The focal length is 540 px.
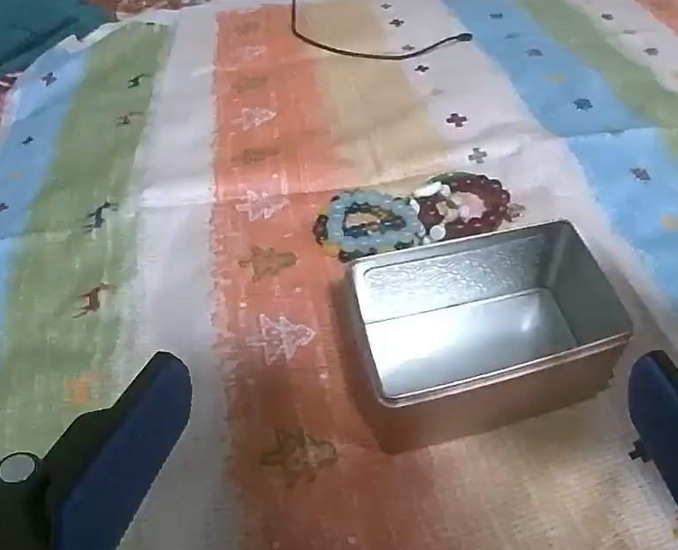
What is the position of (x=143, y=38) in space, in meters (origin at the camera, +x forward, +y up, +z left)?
(0.649, 0.309, 0.277)

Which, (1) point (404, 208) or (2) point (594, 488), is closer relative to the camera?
(2) point (594, 488)

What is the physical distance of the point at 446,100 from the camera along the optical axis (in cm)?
51.5

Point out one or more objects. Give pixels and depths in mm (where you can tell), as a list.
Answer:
- black cable (387, 57)
- striped cloth (664, 175): 423 mm

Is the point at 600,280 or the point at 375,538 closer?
the point at 375,538

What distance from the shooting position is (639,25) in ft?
2.079

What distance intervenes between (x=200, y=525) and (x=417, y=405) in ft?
0.446

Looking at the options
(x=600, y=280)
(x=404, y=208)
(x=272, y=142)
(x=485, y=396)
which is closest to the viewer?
(x=485, y=396)

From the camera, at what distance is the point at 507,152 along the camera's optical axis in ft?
1.489

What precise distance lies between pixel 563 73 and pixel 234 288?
1.431ft

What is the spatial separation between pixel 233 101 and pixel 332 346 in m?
0.316

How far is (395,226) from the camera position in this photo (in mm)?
407

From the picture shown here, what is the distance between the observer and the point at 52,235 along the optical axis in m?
0.424

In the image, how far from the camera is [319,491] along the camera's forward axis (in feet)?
0.906

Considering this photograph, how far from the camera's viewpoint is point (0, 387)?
1.074 ft

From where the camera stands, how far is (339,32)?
624 mm

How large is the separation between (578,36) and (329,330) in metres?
0.541

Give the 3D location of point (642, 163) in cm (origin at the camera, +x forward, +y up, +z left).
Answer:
(43.2, 9.8, -27.9)
